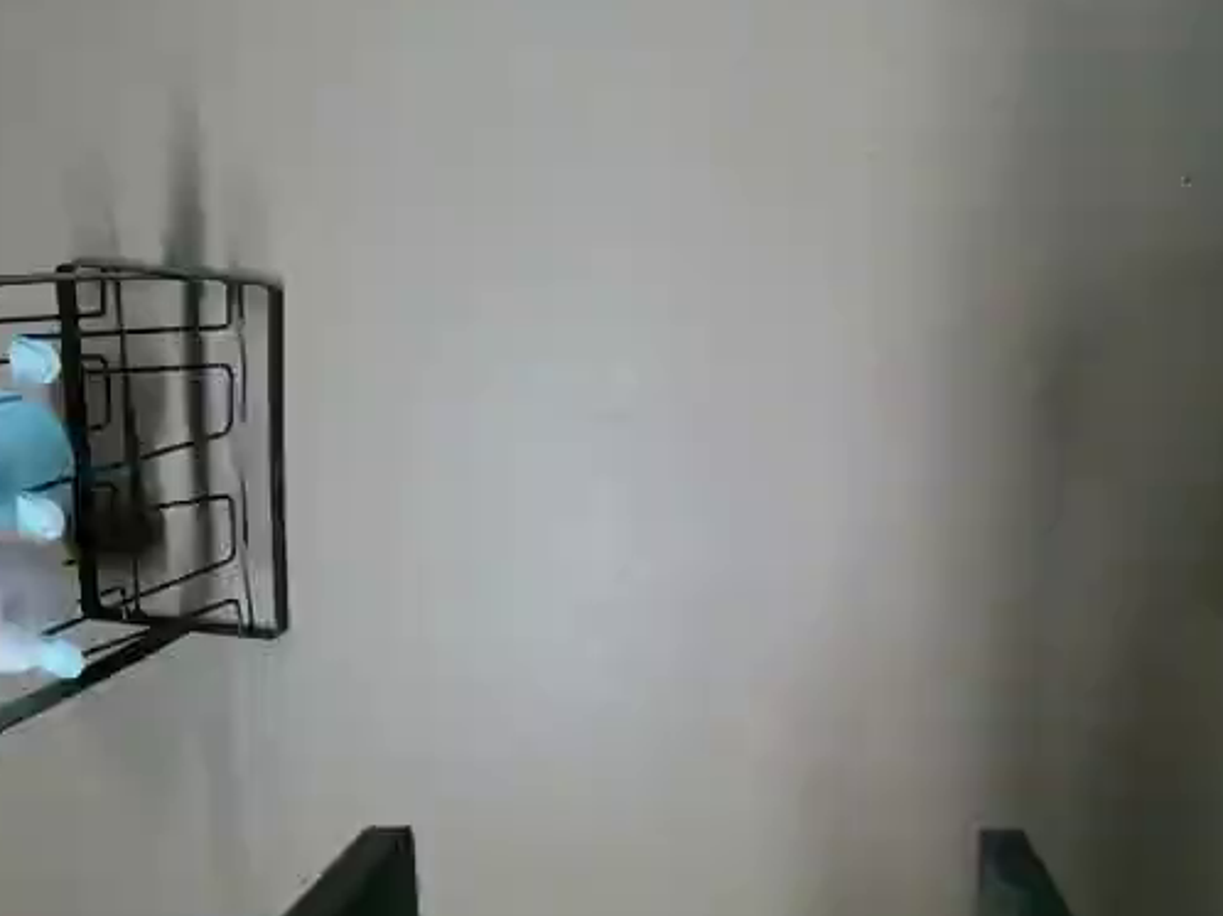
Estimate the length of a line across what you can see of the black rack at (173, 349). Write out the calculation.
True span ≈ 24.2 cm
Edge pixels: (126, 261), (126, 666)
Span in pixels = 666 − 261 = 405 px
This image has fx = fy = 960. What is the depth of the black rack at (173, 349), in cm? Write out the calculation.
Distance from the camera = focal length × true span / span in pixels = 960 × 24.2 / 405 = 57.4 cm
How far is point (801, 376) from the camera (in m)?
0.578
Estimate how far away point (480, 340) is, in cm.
58.0
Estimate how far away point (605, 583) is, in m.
0.612
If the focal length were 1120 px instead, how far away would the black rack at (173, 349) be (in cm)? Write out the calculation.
Distance from the camera = focal length × true span / span in pixels = 1120 × 24.2 / 405 = 66.9 cm
